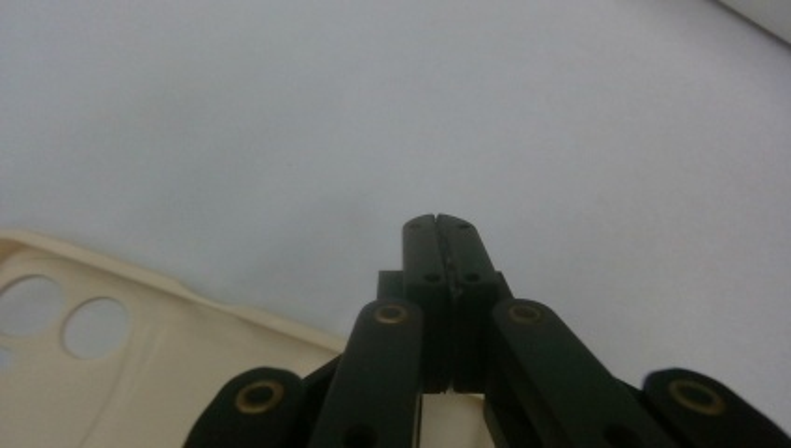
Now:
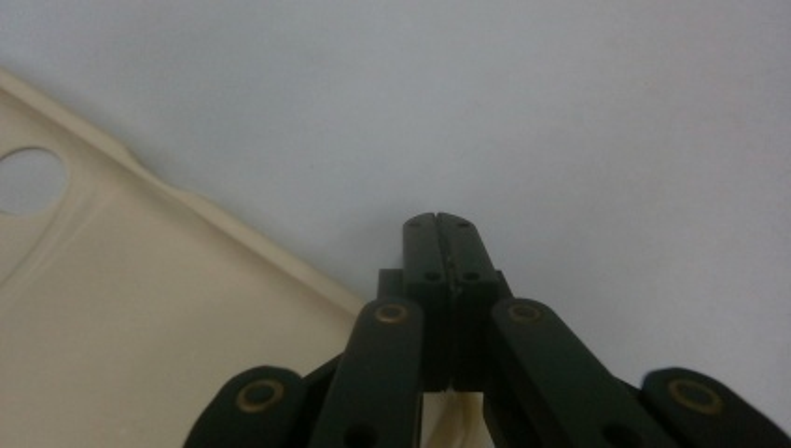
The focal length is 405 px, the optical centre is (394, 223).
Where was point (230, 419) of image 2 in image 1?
on the gripper
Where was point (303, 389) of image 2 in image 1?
on the gripper
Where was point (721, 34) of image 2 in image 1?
[693, 190]
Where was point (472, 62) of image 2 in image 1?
[487, 221]
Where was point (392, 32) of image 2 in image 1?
[420, 196]
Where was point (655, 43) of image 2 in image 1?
[639, 200]
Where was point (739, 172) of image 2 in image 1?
[718, 316]
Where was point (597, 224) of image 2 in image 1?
hidden
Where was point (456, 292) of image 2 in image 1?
on the gripper
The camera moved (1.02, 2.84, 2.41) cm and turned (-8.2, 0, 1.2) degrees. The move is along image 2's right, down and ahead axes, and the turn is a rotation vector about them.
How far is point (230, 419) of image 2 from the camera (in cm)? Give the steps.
Same point in image 1: it moves with the camera, so can't triangulate
Estimated depth ~ 5.2 cm
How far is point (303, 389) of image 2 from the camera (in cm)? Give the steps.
Same point in image 1: it moves with the camera, so can't triangulate
Estimated depth ~ 5.7 cm
